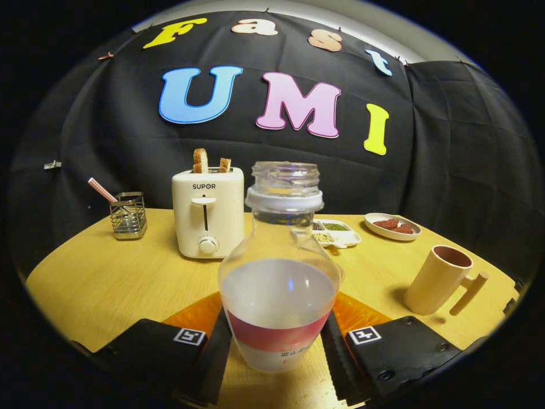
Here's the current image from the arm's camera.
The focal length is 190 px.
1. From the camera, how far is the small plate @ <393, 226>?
0.513 m
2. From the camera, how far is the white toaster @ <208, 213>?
0.273 m
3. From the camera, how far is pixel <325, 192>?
0.750 m
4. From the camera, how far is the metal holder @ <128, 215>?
0.320 m
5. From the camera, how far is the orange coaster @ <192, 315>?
0.086 m
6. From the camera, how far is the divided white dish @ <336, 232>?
0.442 m
